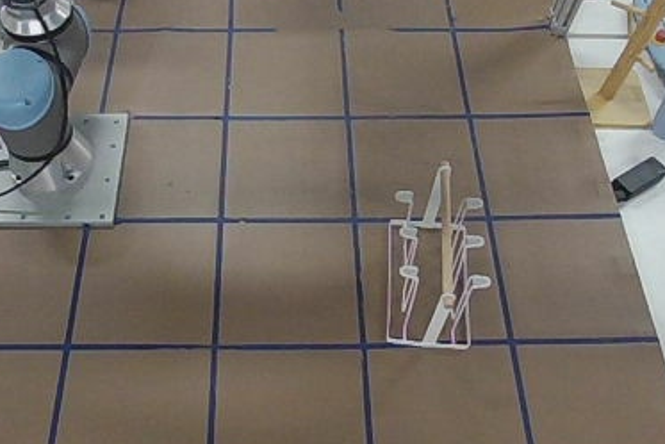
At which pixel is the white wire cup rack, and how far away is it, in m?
(425, 289), 1.105 m
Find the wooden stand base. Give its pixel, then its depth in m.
(619, 93), 1.395 m
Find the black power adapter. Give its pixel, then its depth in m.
(653, 170), 1.301 m
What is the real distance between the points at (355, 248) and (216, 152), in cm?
33.3
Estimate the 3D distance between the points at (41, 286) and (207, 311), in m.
0.290
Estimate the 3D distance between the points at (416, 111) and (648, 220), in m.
0.491
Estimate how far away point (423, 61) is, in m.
1.375
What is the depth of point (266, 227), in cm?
117.5
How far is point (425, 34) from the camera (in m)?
1.409
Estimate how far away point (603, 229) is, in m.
1.163
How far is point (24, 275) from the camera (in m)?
1.127
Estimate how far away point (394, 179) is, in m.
1.224
